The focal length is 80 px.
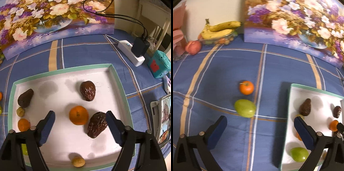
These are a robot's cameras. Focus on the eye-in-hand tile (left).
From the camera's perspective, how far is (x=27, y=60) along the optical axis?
0.251 meters

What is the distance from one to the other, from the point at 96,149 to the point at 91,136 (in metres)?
0.042

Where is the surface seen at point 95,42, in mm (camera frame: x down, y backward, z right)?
(-175, -295, 41)

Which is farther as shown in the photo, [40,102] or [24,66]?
[24,66]

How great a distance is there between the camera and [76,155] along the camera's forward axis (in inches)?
4.92

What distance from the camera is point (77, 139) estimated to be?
143mm

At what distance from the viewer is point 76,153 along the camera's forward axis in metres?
0.128

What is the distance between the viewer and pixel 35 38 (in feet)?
0.892

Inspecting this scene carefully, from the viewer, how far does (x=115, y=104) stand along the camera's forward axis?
18.0cm

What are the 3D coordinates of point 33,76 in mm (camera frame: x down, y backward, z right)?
(-27, -184, -138)

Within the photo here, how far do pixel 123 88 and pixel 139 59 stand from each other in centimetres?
13.1

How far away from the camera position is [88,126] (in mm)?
158

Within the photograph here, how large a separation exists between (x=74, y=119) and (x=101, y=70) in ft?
0.473

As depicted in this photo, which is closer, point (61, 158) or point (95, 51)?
point (61, 158)

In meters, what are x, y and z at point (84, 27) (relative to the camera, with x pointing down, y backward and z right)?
(-0.258, -0.292, 0.001)

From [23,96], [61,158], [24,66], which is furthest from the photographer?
[24,66]

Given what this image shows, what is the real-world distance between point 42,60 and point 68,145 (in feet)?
0.875

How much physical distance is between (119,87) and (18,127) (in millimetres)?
262

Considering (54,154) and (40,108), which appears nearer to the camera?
(54,154)

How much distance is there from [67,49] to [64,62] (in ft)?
0.212

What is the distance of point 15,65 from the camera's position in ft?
0.811

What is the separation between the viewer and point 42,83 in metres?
0.204

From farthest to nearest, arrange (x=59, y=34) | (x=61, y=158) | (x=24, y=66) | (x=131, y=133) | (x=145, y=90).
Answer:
(x=59, y=34)
(x=24, y=66)
(x=145, y=90)
(x=61, y=158)
(x=131, y=133)
